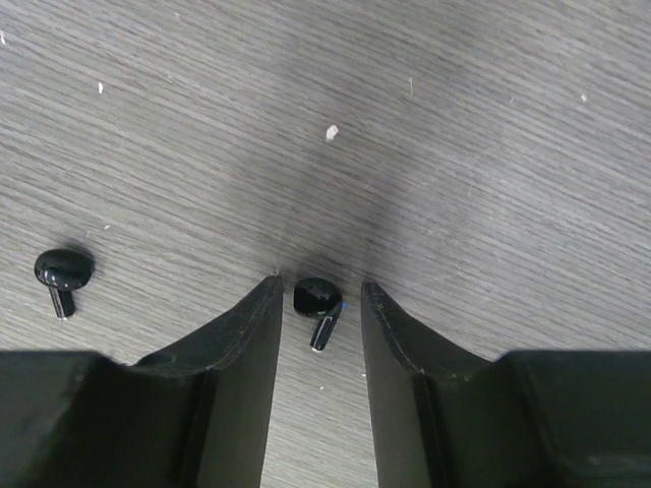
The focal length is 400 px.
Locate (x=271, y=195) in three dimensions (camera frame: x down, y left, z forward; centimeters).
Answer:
(-1.7, 2.0, 14.2)

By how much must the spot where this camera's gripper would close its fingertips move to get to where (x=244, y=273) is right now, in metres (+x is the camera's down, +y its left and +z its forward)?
(-0.006, 0.029, 0.002)

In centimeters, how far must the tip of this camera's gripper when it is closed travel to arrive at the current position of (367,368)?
3.9

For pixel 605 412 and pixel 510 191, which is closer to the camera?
pixel 605 412

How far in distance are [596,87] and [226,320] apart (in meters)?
0.133

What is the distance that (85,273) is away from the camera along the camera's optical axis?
0.490 ft

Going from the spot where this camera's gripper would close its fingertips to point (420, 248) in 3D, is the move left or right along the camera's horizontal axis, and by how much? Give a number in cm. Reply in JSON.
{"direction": "right", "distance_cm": 3.7}

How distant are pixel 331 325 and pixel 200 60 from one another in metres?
0.103

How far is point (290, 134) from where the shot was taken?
135 millimetres

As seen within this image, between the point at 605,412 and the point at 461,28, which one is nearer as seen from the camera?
the point at 605,412

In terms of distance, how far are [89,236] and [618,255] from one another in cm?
19.6

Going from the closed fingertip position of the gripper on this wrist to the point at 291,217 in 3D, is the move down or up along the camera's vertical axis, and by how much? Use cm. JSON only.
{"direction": "up", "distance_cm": 2.7}

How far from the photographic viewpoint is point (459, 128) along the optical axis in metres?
0.131

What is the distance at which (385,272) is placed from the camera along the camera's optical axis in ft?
0.487

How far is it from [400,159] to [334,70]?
1.42 inches

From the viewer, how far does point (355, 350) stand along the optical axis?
16.0 centimetres

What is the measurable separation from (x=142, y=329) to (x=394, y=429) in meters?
0.124

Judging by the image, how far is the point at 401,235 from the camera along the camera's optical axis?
0.471ft

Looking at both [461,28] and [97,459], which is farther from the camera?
[461,28]

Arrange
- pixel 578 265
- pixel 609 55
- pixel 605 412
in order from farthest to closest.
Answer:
pixel 578 265, pixel 609 55, pixel 605 412

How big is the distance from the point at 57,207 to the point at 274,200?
0.083 meters

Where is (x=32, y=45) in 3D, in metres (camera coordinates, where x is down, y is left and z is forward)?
(-0.066, 0.098, 0.131)

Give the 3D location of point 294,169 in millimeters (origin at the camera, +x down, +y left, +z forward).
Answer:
(-26, 11, 139)

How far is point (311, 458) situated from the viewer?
6.99 inches

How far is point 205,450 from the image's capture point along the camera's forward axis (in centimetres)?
6.3

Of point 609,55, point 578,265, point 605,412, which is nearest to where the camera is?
point 605,412

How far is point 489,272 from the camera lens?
146 millimetres
